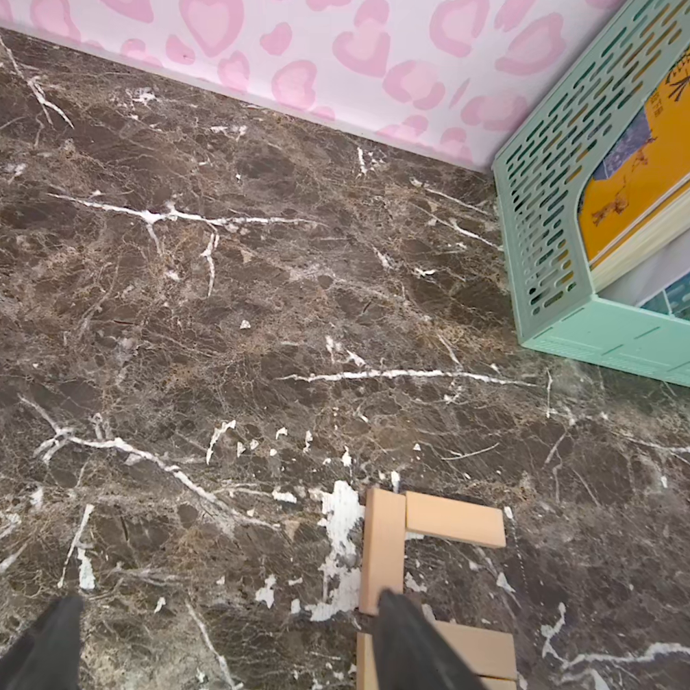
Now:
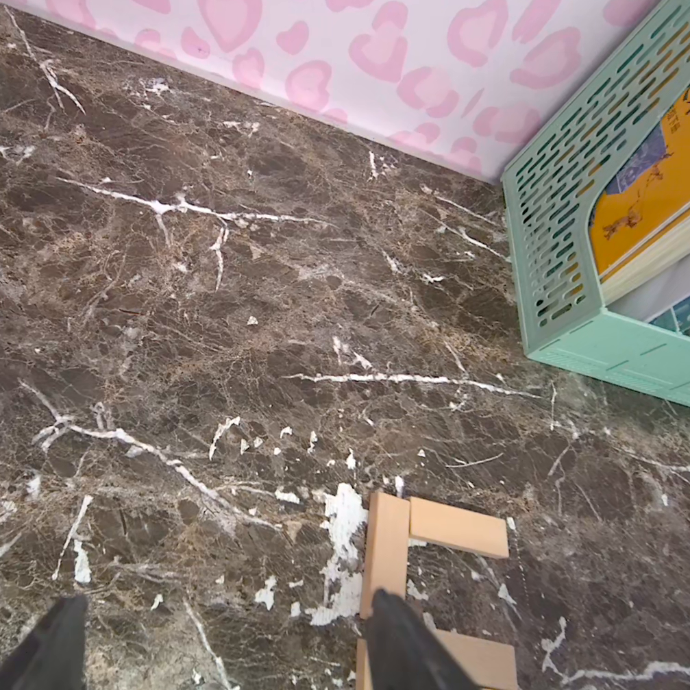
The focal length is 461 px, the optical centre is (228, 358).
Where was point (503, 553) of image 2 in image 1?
[501, 543]
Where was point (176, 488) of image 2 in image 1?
[175, 493]
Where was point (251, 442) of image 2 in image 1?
[247, 445]
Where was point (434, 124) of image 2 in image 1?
[421, 116]
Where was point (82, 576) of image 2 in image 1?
[86, 583]
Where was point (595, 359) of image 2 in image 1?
[590, 344]
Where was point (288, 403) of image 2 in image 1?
[282, 404]
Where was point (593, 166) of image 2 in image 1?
[580, 152]
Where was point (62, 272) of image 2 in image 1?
[57, 287]
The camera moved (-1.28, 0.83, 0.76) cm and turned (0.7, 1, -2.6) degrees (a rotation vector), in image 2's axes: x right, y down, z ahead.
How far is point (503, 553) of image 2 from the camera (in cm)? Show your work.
Same point in image 1: (501, 543)
Lens distortion: small, but non-square pixels can throw off triangulation
Depth ≈ 38.0 cm
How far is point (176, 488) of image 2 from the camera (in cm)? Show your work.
Same point in image 1: (175, 493)
Lens distortion: small, but non-square pixels can throw off triangulation
Depth ≈ 35.1 cm
